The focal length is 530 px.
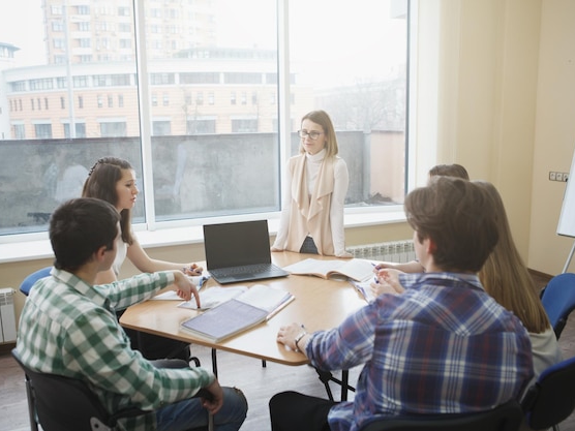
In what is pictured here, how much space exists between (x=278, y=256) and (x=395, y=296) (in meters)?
1.70

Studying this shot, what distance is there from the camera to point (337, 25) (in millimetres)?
4799

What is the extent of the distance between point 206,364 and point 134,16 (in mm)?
2682

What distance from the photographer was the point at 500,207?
1699 mm

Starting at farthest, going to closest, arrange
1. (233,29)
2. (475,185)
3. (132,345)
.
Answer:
(233,29) > (132,345) > (475,185)

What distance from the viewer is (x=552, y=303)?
90.3 inches

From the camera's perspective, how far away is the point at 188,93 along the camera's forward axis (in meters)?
4.35

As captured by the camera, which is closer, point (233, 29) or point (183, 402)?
point (183, 402)

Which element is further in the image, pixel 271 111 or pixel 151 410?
pixel 271 111

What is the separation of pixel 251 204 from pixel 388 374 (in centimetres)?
349

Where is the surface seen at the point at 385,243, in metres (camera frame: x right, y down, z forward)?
(0.87, 0.25, 4.71)

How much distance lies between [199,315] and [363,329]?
0.85 meters

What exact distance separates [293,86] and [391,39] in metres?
1.11

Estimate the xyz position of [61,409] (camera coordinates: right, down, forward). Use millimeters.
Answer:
(-639, 549, 1492)

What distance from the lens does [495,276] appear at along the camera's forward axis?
1.73 meters

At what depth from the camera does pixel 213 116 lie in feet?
14.6

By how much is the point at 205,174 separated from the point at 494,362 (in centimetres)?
351

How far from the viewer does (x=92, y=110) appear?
4069 millimetres

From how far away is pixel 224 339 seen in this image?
1.89 meters

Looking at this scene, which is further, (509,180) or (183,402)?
(509,180)

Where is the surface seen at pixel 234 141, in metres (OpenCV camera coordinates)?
(-0.46, -0.64, 4.58)

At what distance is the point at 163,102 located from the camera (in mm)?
4282

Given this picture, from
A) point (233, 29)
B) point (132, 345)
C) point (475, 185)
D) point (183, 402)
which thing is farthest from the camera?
point (233, 29)
